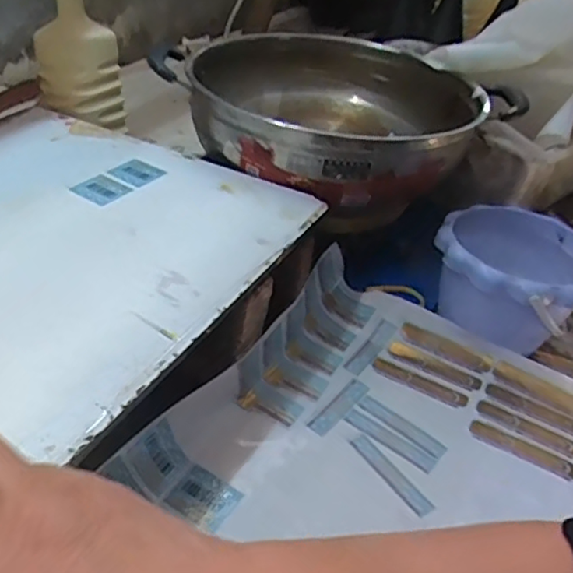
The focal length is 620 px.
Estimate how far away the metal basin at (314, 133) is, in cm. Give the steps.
Endpoints: (148, 59), (454, 166)
True size ≈ 39.1 cm
Apparent size = √((454 − 148)² + (166 − 59)²) = 324 px
Depth = focal length × true size ÷ apparent size = 620 × 39.1 ÷ 324 = 74.8 cm
